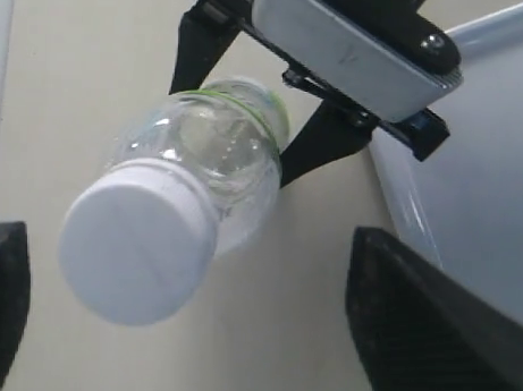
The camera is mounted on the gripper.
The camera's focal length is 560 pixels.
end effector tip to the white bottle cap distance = 19 mm
